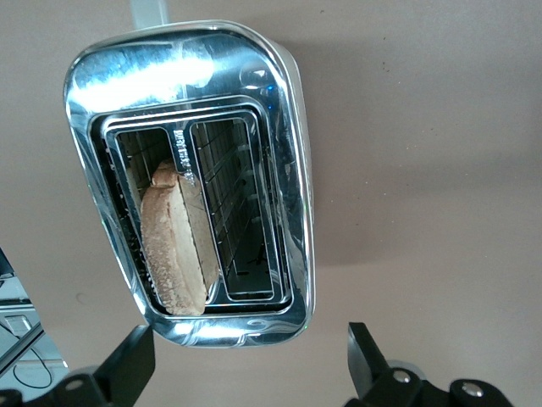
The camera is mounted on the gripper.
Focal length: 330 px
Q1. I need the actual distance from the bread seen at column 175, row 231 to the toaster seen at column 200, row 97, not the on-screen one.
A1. 0.082 m.

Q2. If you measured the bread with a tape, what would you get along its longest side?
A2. 0.107 m.

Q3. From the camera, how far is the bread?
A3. 0.202 m.

